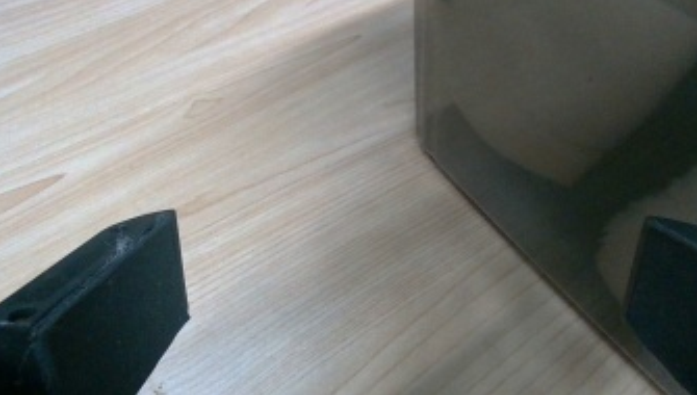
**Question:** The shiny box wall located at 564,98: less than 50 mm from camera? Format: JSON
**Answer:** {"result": false}

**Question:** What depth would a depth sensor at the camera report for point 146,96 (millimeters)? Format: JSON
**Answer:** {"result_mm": 249}

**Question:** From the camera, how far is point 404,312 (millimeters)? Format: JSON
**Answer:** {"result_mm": 172}

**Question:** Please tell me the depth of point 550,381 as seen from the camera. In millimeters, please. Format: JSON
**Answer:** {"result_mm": 155}

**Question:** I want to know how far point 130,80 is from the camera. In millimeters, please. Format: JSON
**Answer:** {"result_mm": 258}

